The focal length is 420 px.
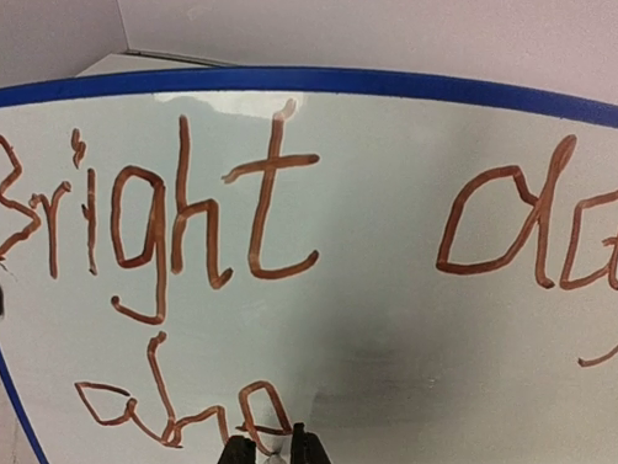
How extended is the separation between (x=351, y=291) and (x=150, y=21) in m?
0.640

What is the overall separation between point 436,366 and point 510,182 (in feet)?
0.177

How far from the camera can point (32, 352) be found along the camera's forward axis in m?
0.127

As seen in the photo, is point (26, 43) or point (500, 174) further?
point (26, 43)

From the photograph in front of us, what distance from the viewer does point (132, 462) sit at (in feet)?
0.464

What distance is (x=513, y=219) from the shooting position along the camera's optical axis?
96 mm

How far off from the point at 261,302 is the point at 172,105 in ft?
0.180

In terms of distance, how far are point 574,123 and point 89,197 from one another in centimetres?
12.6

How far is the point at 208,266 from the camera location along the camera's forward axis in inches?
4.24

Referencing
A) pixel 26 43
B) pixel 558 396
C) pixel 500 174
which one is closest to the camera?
pixel 500 174

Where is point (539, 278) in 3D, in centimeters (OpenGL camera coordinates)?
(6.1, -1.2, -10.1)

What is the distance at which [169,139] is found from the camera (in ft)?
0.319

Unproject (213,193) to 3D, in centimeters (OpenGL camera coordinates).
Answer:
(-2.3, 0.9, -10.1)

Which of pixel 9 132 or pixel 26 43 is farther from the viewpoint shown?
pixel 26 43

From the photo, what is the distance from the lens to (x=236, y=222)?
0.337 ft

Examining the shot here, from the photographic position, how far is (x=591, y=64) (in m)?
0.359

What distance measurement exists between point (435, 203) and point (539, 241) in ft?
0.100

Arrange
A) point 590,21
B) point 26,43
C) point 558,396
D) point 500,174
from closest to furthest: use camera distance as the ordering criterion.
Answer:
point 500,174
point 558,396
point 590,21
point 26,43

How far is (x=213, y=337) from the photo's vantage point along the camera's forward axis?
115 mm

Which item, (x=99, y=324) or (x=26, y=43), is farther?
(x=26, y=43)

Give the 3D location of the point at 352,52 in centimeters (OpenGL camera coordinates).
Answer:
(5.6, 21.9, -48.7)

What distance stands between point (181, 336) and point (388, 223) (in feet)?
0.219

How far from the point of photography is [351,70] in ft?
0.290
